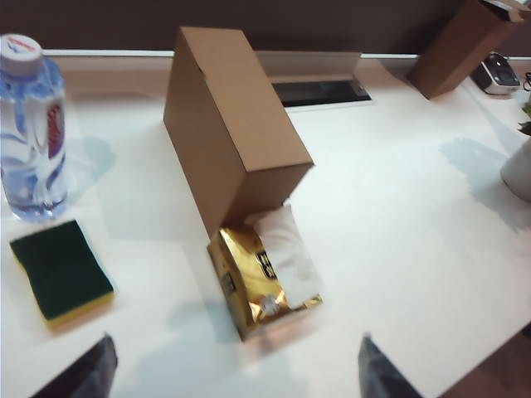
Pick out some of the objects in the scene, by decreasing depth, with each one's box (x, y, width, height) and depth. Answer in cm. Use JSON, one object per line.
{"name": "black white electronic device", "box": [471, 52, 49, 43], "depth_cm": 116.7}
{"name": "brown cardboard box", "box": [407, 0, 112, 99], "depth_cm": 86.2}
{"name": "gold tissue pack", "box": [208, 226, 114, 115], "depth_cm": 44.7}
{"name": "green yellow sponge", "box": [10, 221, 104, 106], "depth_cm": 40.7}
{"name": "brown cardboard box", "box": [164, 27, 149, 209], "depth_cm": 40.3}
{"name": "clear plastic water bottle", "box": [0, 34, 67, 188], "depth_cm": 32.9}

